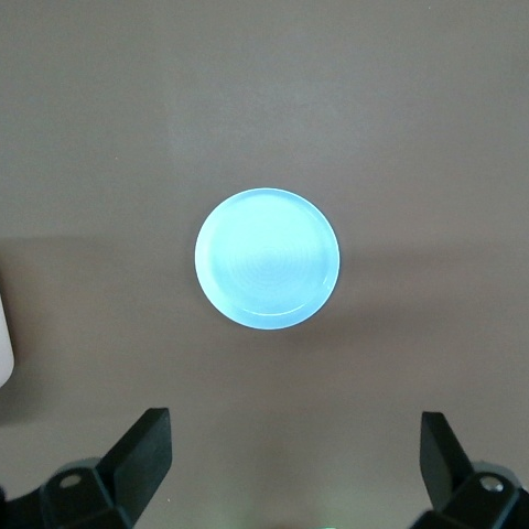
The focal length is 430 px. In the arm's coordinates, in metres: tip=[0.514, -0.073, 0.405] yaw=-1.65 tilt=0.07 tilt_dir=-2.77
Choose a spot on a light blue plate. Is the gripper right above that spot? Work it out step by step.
Light blue plate: pixel (268, 258)
Where the gripper would land: (307, 258)
Offset right in the image ≈ -0.051 m
Offset up in the image ≈ 0.002 m
Image right, in the arm's axes = (cos(yaw), sin(yaw)) = (cos(-1.65), sin(-1.65)) = (-0.079, -0.997)
Image up, in the arm's axes = (-sin(yaw), cos(yaw)) = (0.997, -0.079)
Move = offset right × image right + offset up × image up = -0.051 × (-0.079, -0.997) + 0.002 × (0.997, -0.079) = (0.006, 0.051) m
Goal = tip + move = (0.514, -0.073) + (0.006, 0.051) = (0.520, -0.022) m
Length of the move = √(0.006² + 0.051²) = 0.051 m
Lined up (within 0.02 m)? 0.051 ≥ 0.02, so no
